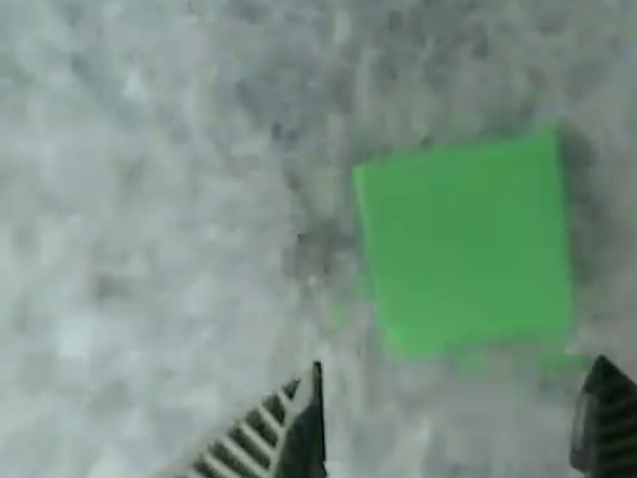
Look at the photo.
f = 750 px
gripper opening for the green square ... 3 cm
